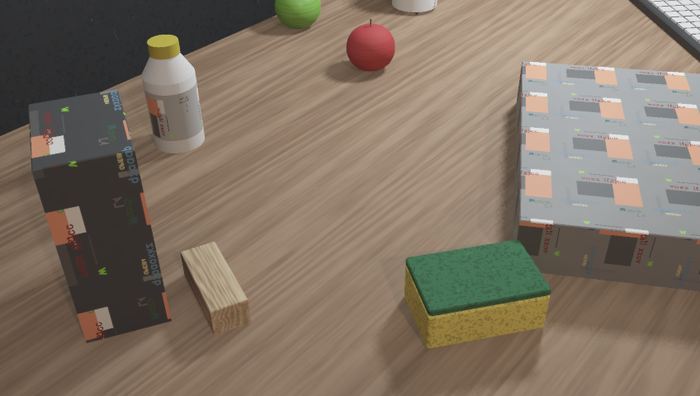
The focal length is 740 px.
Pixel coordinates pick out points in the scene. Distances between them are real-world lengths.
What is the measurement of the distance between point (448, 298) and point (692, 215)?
0.712ft

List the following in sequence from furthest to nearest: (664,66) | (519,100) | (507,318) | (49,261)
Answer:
1. (664,66)
2. (519,100)
3. (49,261)
4. (507,318)

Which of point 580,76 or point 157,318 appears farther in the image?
point 580,76

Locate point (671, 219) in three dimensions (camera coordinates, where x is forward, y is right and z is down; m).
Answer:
(0.586, 0.254, 0.017)

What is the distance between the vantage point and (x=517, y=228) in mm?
598

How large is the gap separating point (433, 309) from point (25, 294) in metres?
0.332

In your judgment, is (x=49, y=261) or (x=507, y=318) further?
(x=49, y=261)

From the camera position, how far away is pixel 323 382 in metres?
0.524

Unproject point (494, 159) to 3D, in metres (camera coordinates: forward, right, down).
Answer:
(0.754, 0.147, -0.039)

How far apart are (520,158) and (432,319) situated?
0.204 metres

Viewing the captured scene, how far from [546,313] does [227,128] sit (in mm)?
414

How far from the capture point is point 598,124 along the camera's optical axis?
2.317ft

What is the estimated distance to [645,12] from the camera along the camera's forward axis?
3.439ft

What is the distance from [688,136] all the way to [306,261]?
0.371 metres

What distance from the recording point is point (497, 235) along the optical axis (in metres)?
0.655

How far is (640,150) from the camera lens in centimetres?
66.8

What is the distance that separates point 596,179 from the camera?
2.073 feet

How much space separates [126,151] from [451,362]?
0.271 m

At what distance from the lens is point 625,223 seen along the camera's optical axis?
58.2 cm

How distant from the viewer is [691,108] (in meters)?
0.728

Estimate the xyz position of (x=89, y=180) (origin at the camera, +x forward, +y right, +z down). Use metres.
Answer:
(0.482, -0.170, -0.012)

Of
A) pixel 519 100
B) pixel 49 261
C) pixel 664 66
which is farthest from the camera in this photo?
pixel 664 66
